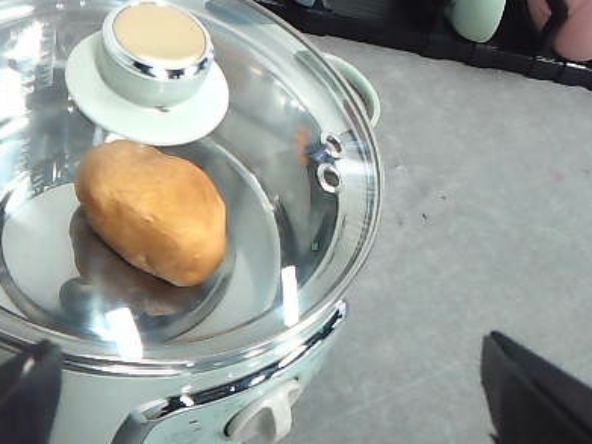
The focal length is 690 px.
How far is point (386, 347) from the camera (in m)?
0.459
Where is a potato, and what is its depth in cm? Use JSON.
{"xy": [152, 205], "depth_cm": 34.5}
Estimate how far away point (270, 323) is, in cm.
29.3
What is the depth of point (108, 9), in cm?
38.4
